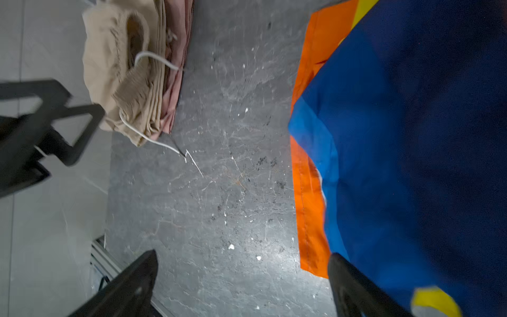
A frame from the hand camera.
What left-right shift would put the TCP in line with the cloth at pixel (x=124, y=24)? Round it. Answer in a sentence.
Relative to the jaws, the side-to-side position of the cloth at pixel (x=124, y=24) is 8 inches left.
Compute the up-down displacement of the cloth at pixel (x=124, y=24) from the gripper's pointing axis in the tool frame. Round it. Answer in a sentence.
In the gripper's frame, the cloth at pixel (x=124, y=24) sits relative to its pointing line, up or down, at 5 inches up.
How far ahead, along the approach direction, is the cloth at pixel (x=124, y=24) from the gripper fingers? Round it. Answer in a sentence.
Looking down the gripper's axis, the fingertips are behind the cloth at pixel (x=124, y=24) by 11 inches.
